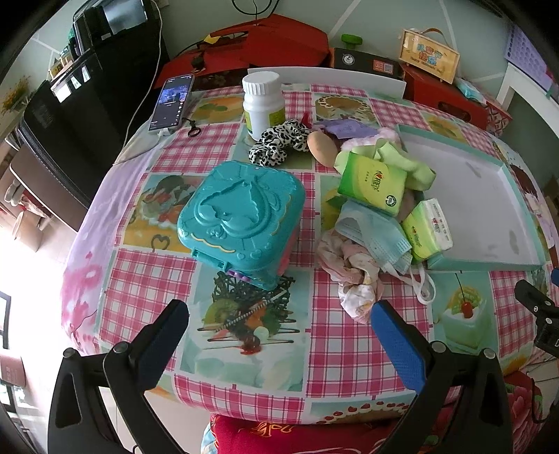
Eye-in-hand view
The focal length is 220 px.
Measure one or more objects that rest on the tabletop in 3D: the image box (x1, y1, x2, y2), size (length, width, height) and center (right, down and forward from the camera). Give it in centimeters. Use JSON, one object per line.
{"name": "teal plastic toy box", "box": [177, 161, 305, 290], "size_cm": [7.9, 7.7, 8.3], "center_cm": [-2.4, 0.8, 17.3]}
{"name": "pink scrunchie", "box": [317, 229, 384, 324], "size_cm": [8.7, 4.3, 2.3], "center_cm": [6.4, 4.2, 18.3]}

